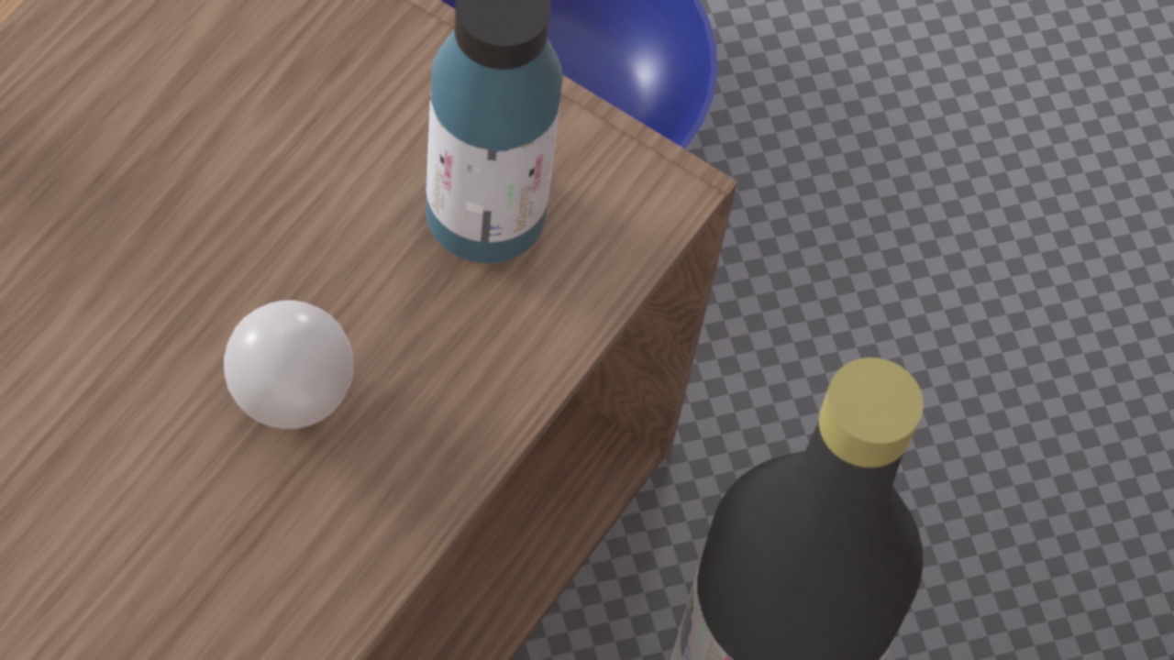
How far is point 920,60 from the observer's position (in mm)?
1208

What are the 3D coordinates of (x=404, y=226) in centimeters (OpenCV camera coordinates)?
(-6.5, -3.7, 88.1)

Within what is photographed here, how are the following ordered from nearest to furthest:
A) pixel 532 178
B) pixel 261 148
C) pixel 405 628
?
pixel 532 178 < pixel 261 148 < pixel 405 628

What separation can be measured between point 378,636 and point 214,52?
0.237 meters

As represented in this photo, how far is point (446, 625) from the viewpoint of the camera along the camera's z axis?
103.8 centimetres

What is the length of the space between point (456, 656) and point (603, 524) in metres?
0.088

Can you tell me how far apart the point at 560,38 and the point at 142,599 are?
465mm

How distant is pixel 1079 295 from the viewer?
3.772 ft

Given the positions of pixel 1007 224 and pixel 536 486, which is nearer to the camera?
pixel 536 486

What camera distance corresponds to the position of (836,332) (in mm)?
1130

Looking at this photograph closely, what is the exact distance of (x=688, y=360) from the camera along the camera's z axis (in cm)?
101.1

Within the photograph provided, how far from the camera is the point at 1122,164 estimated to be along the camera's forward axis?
46.74 inches

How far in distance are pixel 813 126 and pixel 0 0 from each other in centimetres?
38.4

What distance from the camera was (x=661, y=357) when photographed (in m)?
1.021

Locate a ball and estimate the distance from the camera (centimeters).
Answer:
(288, 364), 80.6 centimeters

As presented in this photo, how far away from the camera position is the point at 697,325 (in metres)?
0.987

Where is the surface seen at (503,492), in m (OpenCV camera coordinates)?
(-0.036, 0.070, 1.070)

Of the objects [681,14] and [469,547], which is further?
[681,14]
